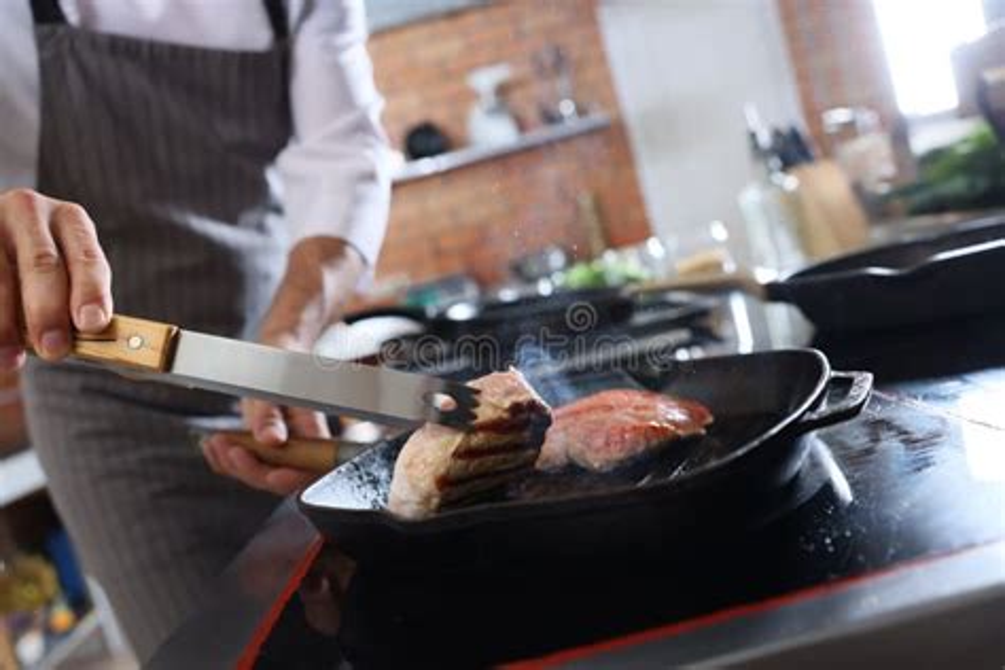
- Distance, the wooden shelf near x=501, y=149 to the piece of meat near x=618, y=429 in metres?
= 3.12
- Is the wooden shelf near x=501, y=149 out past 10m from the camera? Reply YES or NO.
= NO
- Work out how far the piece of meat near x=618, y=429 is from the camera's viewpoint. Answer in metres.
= 0.87
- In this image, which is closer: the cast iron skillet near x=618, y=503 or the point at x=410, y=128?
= cast iron skillet near x=618, y=503
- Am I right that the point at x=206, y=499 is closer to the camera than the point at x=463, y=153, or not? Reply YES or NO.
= YES
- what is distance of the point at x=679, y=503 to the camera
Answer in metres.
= 0.73
